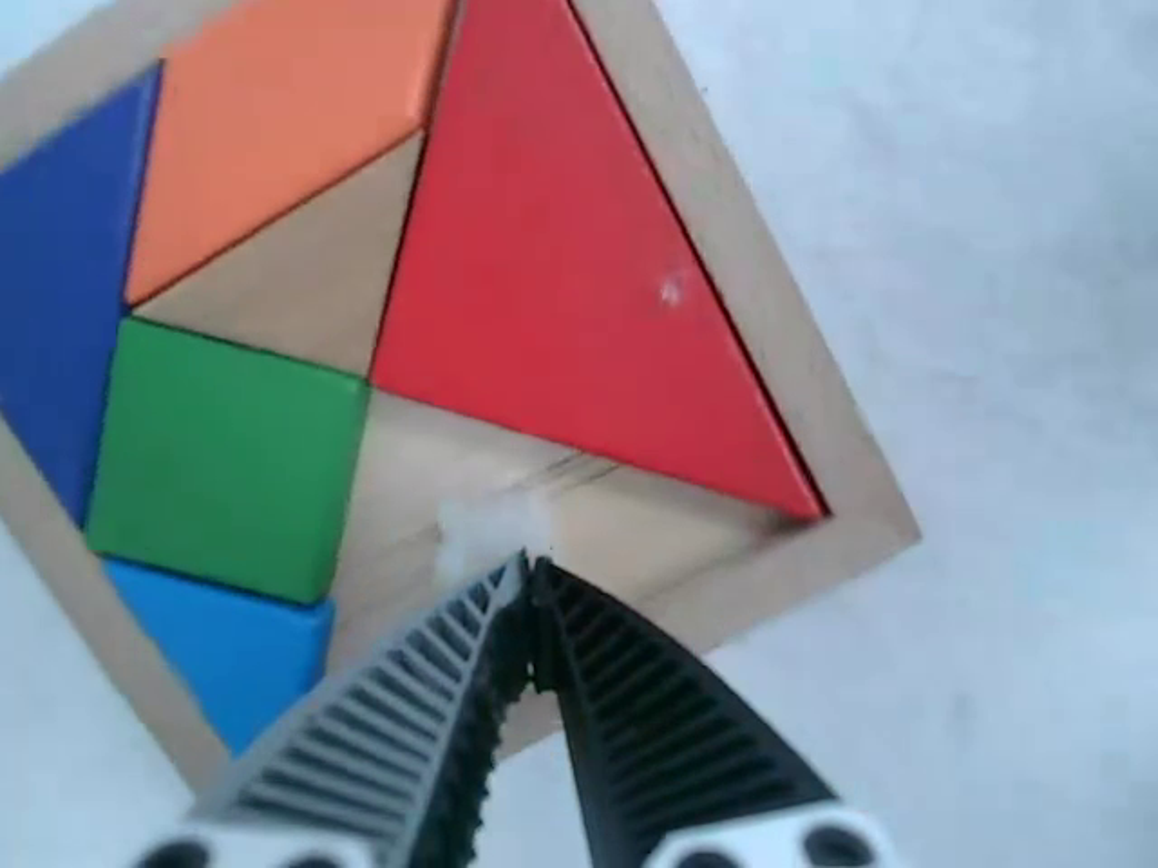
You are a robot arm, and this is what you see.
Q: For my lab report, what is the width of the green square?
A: About 3.4 cm across.
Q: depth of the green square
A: Around 11.5 cm.
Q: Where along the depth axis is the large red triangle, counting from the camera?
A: Approximately 11.0 cm.
